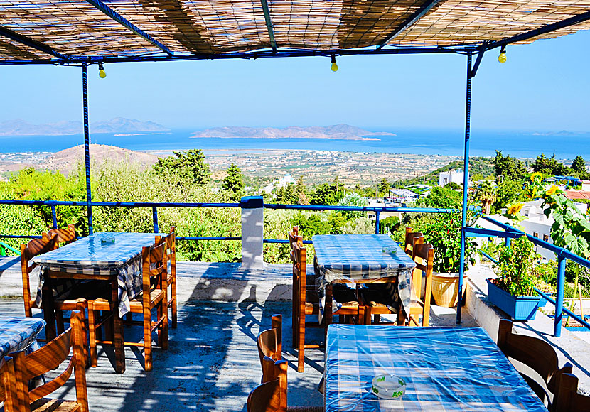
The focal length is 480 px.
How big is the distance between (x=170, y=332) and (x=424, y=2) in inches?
127

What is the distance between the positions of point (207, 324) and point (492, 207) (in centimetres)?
3215

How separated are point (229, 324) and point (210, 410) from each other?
137 centimetres

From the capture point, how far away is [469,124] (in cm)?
421

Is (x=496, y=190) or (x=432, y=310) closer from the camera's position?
(x=432, y=310)

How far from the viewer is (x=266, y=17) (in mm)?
3324

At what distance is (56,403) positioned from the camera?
7.18ft

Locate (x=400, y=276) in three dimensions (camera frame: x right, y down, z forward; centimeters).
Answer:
(72, 48, 327)

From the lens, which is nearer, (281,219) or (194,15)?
(194,15)

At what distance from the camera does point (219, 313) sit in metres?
4.57

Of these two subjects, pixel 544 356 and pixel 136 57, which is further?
pixel 136 57

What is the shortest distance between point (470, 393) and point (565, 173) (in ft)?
147

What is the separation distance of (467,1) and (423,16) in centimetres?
41

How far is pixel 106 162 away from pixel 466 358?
15005mm

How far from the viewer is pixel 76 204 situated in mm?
5094

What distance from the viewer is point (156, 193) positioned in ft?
50.9

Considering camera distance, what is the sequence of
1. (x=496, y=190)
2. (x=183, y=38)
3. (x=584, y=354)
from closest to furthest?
(x=584, y=354)
(x=183, y=38)
(x=496, y=190)

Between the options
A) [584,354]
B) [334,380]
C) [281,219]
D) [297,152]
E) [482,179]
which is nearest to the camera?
[334,380]

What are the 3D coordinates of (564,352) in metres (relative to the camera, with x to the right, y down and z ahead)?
(1.76, 0.96, 3.13)

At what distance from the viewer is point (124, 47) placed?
4.27 m

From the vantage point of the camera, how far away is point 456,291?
453cm

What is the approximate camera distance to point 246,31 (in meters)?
3.80

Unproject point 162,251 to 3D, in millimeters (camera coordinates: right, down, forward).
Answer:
(-971, 336, 3504)
